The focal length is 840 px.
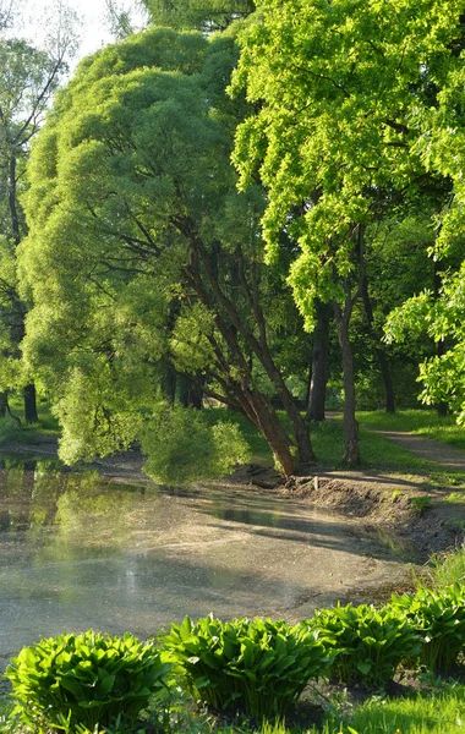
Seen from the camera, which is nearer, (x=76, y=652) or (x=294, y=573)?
(x=76, y=652)

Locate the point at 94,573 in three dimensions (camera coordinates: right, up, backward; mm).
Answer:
(-2295, -3438, -14062)

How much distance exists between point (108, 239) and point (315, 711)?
60.5 feet

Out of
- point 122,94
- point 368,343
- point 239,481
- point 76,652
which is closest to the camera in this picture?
point 76,652

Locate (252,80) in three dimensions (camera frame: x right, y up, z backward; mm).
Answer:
(381, 5420, -15930)

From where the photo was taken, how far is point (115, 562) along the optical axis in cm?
1504

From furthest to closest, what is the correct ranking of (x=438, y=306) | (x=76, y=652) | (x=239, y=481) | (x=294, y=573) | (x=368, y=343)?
(x=368, y=343) → (x=239, y=481) → (x=294, y=573) → (x=438, y=306) → (x=76, y=652)

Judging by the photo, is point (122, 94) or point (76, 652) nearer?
point (76, 652)

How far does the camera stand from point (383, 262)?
36.7 m

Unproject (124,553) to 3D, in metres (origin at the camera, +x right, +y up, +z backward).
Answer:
(-2.04, -3.51, -15.85)

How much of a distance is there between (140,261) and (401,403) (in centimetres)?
2453

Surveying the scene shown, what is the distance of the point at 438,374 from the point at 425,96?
5526mm

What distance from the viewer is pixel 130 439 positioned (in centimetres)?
2341

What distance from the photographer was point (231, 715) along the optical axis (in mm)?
6184

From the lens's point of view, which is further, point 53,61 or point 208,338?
point 53,61

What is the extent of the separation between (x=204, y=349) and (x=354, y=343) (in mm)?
14855

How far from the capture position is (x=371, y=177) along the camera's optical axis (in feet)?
49.4

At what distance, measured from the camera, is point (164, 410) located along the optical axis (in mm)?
23062

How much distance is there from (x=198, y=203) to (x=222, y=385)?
19.2ft

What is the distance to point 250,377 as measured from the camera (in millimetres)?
24969

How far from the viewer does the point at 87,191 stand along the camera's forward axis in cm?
2244

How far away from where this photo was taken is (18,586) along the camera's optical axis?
13.0 metres

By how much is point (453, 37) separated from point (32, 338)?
14034mm
